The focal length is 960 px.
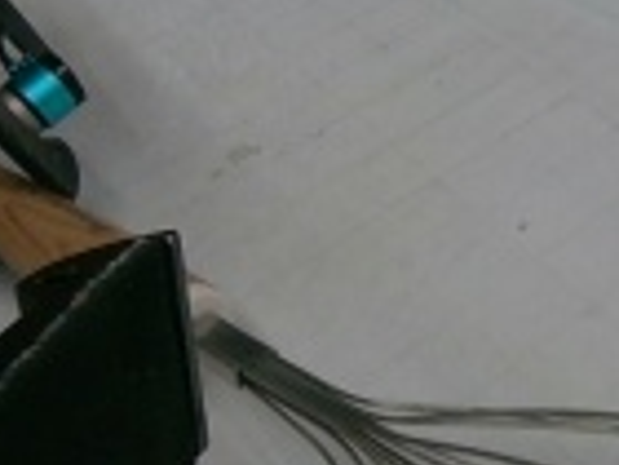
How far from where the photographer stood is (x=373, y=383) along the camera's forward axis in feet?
0.69

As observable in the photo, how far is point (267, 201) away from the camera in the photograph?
25.8cm

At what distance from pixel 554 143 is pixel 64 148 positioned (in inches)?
4.82

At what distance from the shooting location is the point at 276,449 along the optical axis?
0.20 metres

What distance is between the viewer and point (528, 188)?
0.783ft

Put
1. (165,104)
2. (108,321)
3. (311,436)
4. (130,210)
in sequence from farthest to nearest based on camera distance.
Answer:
(165,104) > (130,210) > (311,436) > (108,321)

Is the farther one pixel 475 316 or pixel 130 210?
pixel 130 210

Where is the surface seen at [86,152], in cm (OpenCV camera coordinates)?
(-6.0, -2.2, 29.1)

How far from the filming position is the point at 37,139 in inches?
9.93

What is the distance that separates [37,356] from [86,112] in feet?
0.79

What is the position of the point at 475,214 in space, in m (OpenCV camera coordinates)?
(0.041, -0.004, 0.237)

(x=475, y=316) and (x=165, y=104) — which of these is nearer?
(x=475, y=316)

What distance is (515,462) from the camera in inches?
7.38

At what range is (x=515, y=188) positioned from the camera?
240mm

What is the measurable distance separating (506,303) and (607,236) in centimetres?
3.1

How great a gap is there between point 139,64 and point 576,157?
0.14 meters

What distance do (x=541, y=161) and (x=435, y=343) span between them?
0.06 meters

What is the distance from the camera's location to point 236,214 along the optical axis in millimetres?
258

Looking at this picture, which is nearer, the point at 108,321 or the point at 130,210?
the point at 108,321

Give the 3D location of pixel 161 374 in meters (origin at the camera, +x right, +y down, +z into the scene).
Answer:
(-0.012, 0.012, 0.088)

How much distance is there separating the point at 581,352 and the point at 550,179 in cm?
5.5

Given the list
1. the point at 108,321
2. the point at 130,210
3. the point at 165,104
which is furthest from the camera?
the point at 165,104

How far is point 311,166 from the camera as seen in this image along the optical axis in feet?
0.87
